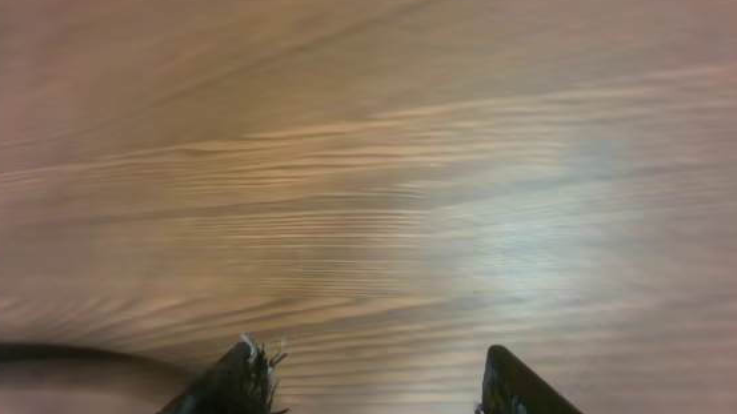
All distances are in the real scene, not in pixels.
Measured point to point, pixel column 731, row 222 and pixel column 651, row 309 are 7.8 centimeters apart.
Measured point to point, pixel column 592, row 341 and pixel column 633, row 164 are 13.1 centimeters apart.
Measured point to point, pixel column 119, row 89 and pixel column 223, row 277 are 29.5 centimeters apart.
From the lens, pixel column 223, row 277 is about 42.1 centimeters away.
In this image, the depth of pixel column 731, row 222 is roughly 27.8 centimeters.
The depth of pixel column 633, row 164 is 30.8 centimeters.
